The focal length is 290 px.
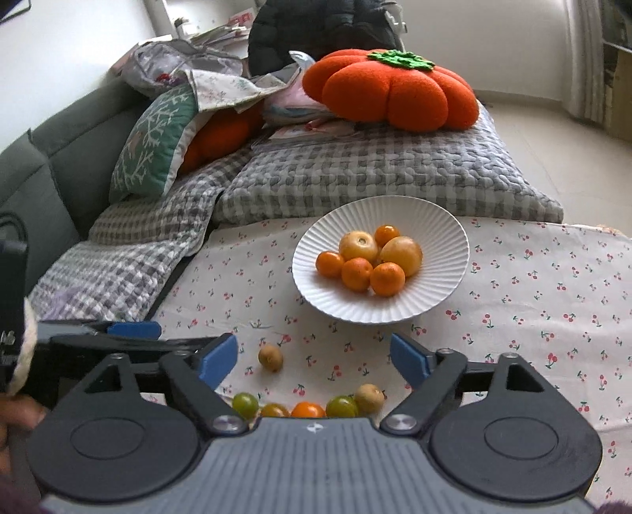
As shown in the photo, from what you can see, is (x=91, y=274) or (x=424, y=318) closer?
(x=424, y=318)

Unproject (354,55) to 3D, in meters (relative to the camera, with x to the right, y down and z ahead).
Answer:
(0.086, -0.442, 0.490)

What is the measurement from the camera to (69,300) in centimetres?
42.2

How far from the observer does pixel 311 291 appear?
329mm

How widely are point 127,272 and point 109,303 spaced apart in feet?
0.224

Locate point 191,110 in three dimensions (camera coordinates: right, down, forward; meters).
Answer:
(-0.278, -0.359, 0.558)

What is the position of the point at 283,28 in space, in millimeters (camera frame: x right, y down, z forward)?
(-130, -1008, 928)

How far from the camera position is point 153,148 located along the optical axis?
21.05 inches

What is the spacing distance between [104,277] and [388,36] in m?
1.106

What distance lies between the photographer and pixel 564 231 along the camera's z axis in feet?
1.037

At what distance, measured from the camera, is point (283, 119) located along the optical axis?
64.6 cm

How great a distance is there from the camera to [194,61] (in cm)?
86.5

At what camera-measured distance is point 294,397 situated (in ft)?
0.936

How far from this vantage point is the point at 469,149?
1.340 feet

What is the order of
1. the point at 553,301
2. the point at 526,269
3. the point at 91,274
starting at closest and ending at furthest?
1. the point at 553,301
2. the point at 526,269
3. the point at 91,274

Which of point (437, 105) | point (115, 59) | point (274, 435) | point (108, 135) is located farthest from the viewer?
point (115, 59)

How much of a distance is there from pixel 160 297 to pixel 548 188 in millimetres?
1381

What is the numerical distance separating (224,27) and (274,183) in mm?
1245

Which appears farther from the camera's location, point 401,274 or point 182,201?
point 182,201

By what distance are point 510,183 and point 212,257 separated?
1.662 feet

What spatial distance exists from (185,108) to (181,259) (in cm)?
35.1

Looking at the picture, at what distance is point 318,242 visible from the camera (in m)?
0.394

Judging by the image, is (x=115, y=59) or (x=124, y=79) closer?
(x=124, y=79)
